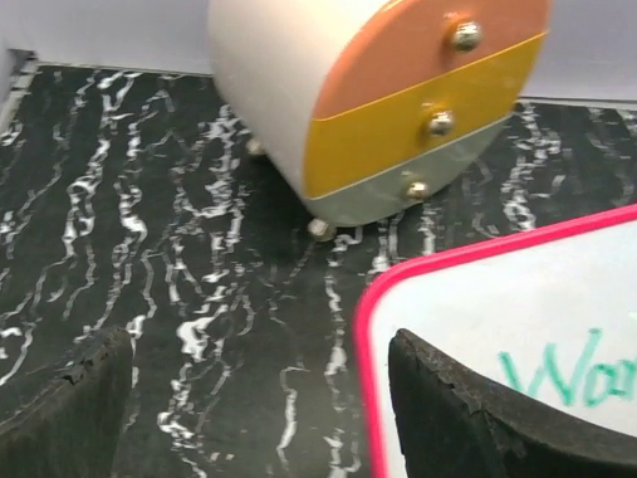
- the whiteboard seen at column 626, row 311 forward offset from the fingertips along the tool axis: 5.9 cm
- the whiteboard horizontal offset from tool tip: 16.2 cm right
